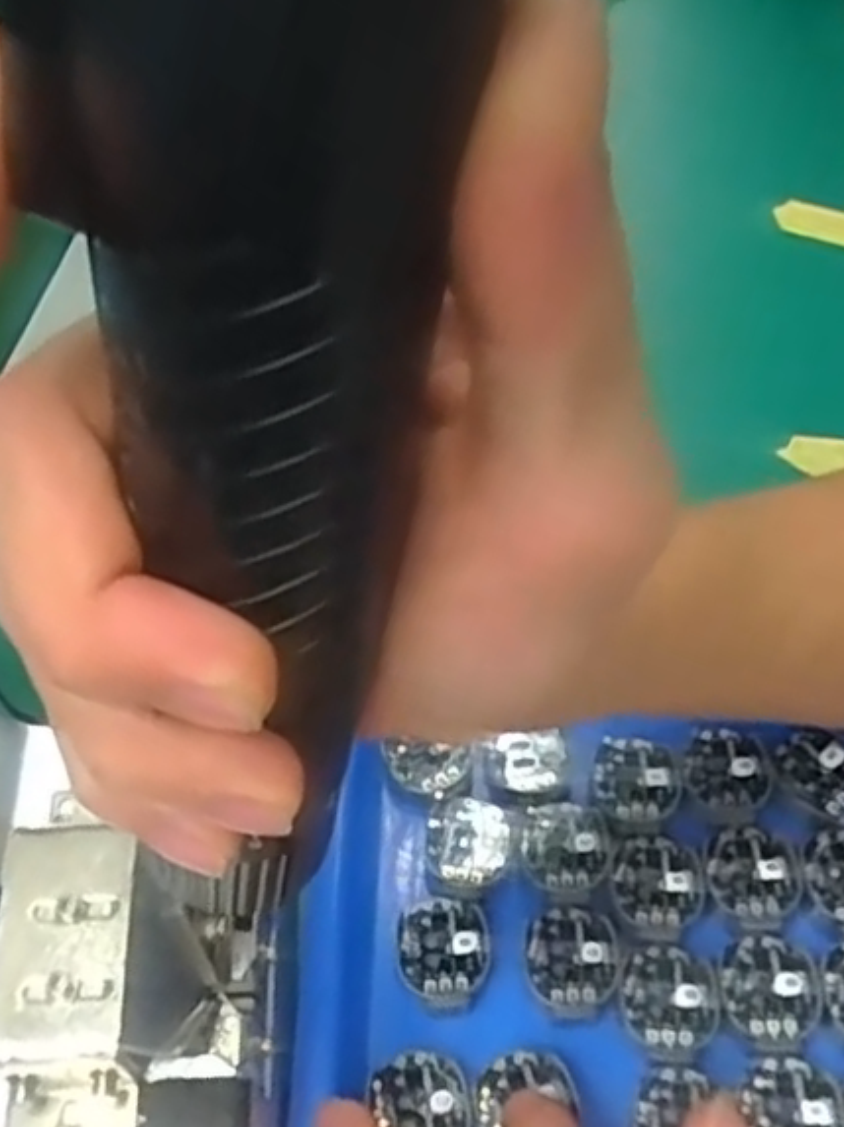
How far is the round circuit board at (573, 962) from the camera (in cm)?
28.5
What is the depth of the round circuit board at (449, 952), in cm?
28.9
